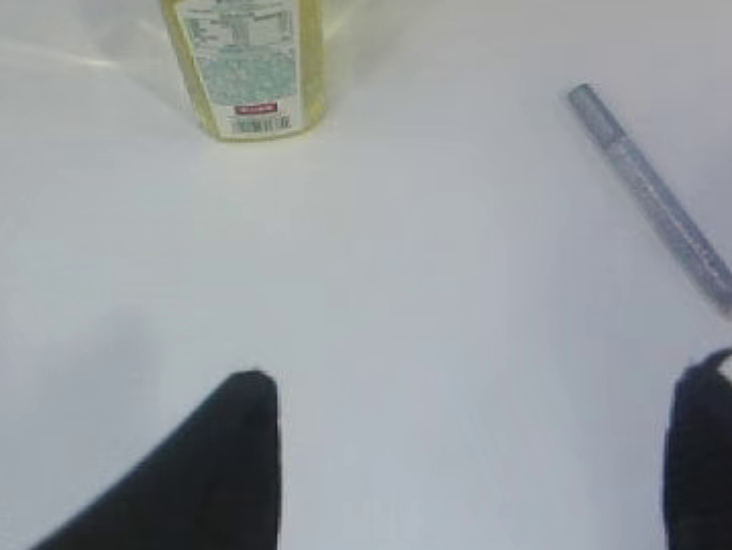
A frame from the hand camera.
Prompt: Does the pens at column 659, row 198 sit beyond the 0.2 metres mark from the camera? Reply YES or NO.
Response: YES.

Prompt: Does the spot at pixel column 598, row 386 sit beyond the 0.2 metres mark from the camera? Reply YES or NO.
Response: YES.

Prompt: Does the spot at pixel column 64, row 353 sit beyond the 0.61 metres mark from the camera? Reply YES or NO.
Response: NO.

Prompt: Does the spot at pixel column 423, row 418 sit beyond the 0.89 metres mark from the camera? Reply YES or NO.
Response: NO.

